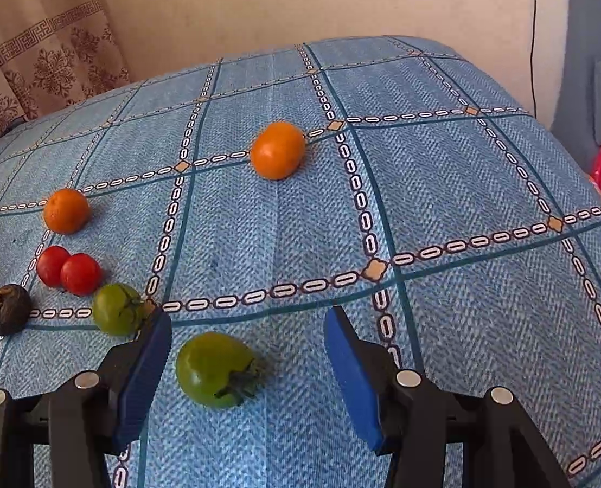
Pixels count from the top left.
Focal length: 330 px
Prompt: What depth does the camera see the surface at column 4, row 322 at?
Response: Approx. 15.3 cm

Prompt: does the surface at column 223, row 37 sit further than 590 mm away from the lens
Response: Yes

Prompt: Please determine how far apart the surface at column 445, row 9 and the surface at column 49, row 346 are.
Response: Approx. 125.3 cm

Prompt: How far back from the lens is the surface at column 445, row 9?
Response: Approx. 82.9 cm

